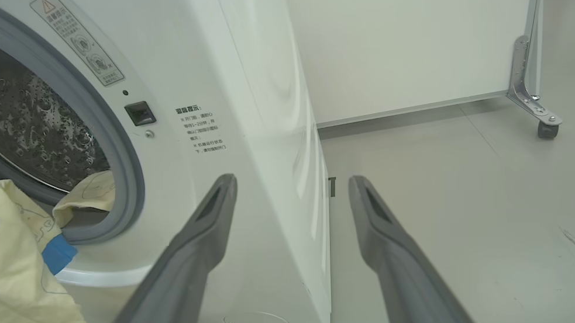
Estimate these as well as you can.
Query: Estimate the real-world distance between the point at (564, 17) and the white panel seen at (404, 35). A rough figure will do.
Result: 114 centimeters
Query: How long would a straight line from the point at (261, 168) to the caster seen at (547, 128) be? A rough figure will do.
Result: 79 centimeters
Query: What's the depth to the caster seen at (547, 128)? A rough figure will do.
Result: 70 centimeters
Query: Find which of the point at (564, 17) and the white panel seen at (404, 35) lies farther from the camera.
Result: the point at (564, 17)
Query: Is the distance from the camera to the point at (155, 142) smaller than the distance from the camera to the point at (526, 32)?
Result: yes
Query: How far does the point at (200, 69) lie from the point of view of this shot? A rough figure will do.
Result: 20 centimeters
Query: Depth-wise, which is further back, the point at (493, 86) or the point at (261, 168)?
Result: the point at (493, 86)
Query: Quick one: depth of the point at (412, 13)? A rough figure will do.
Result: 68 centimeters
